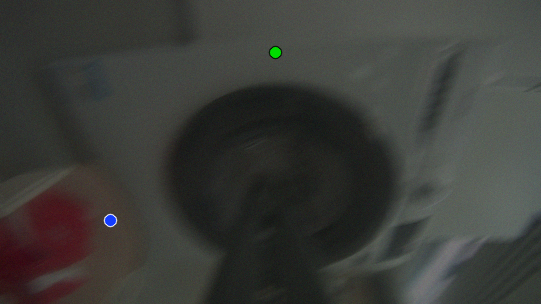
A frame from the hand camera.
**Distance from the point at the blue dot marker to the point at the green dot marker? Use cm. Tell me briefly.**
About 50.9cm, straight-line.

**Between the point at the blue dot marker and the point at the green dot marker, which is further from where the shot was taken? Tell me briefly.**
Probably the point at the blue dot marker.

